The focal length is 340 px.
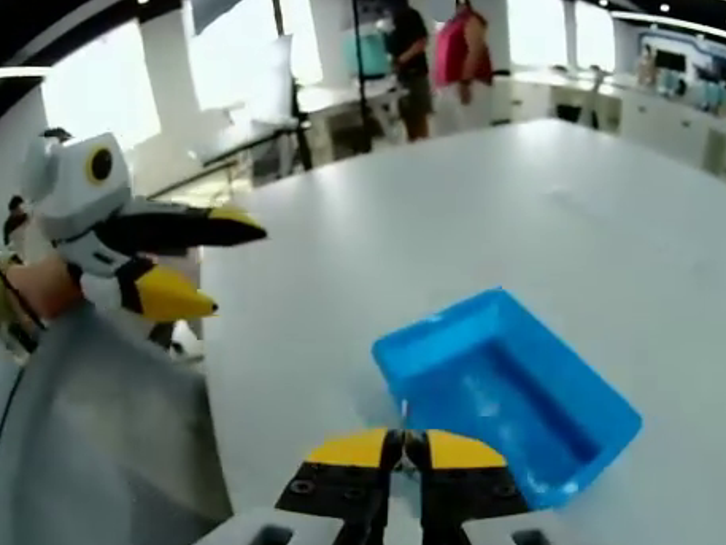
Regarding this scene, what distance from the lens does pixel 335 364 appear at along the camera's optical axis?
303 mm

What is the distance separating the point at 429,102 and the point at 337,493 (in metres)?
2.66

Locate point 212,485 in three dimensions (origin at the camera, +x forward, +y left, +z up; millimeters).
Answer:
(226, 135, -180)

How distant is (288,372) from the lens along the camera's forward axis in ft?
1.00

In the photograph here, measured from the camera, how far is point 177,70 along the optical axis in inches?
116.81

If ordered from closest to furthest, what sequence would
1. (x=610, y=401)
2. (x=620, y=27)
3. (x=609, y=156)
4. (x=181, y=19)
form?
(x=610, y=401) → (x=609, y=156) → (x=181, y=19) → (x=620, y=27)

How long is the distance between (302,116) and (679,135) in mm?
2365

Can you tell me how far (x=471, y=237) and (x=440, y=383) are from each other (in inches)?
9.33

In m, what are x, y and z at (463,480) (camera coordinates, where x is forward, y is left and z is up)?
(0.068, -0.023, -0.051)

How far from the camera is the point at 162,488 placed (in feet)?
0.63

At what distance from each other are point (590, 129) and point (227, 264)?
1121mm

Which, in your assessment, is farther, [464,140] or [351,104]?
[351,104]

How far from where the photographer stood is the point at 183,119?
3.30 metres

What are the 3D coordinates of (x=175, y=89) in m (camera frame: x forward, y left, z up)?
(3.076, 2.265, 2.080)

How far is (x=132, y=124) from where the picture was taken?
304.7 centimetres

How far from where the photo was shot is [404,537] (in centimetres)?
16.9

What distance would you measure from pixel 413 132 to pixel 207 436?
257.1cm

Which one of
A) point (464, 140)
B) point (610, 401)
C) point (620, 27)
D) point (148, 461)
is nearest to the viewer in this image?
point (610, 401)

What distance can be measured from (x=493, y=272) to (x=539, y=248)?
0.08 m

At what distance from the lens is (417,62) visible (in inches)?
81.78

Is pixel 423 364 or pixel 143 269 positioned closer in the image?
pixel 143 269

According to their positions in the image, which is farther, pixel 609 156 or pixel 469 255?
pixel 609 156

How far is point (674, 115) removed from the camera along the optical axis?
1.34m
